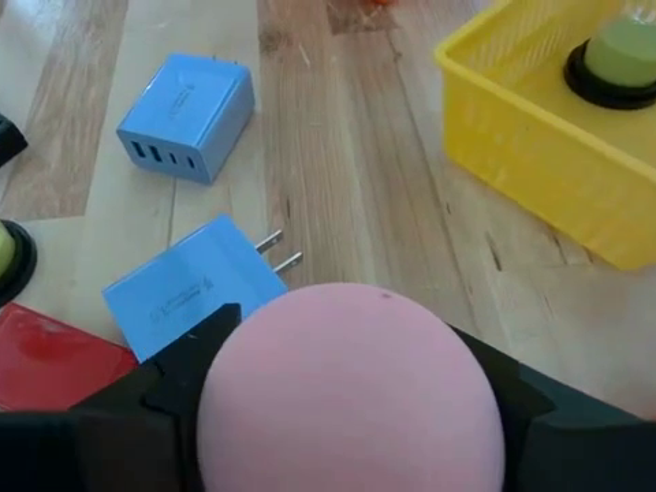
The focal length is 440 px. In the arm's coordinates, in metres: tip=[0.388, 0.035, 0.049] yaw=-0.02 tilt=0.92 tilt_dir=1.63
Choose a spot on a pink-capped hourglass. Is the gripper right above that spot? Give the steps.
Pink-capped hourglass: pixel (350, 376)
Spot straight below the gripper: (322, 388)
Offset right in the image ≈ 0.003 m
Offset up in the image ≈ -0.024 m (measured parallel to the ground, though from here the point appears above the landing spot)
Image right, in the arm's axes = (cos(yaw), sin(yaw)) = (cos(-0.02), sin(-0.02)) = (1.000, -0.020)
Image up, in the arm's axes = (-sin(yaw), cos(yaw)) = (0.020, 1.000)
Move = offset right * image right + offset up * image up = 0.003 * (1.000, -0.020) + (-0.024) * (0.020, 1.000) = (0.003, -0.024) m
Goal = tip + move = (0.388, 0.035) + (0.003, -0.024) = (0.391, 0.011) m
Length of the move = sqrt(0.003^2 + (-0.024)^2) = 0.024 m
Lined up (within 0.02 m)? 0.024 >= 0.02, so no
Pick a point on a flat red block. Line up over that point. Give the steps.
Flat red block: pixel (43, 357)
Spot straight below the gripper: (322, 388)
Offset right in the image ≈ -0.100 m
Offset up in the image ≈ 0.008 m
Image right, in the arm's axes = (cos(yaw), sin(yaw)) = (cos(-0.02), sin(-0.02)) = (1.000, -0.020)
Image up, in the arm's axes = (-sin(yaw), cos(yaw)) = (0.020, 1.000)
Move = offset right * image right + offset up * image up = -0.100 * (1.000, -0.020) + 0.008 * (0.020, 1.000) = (-0.100, 0.010) m
Goal = tip + move = (0.388, 0.035) + (-0.100, 0.010) = (0.288, 0.045) m
Length of the move = sqrt((-0.100)^2 + 0.010^2) = 0.100 m
Lined up to begin with (within 0.02 m)? 0.100 >= 0.02, so no
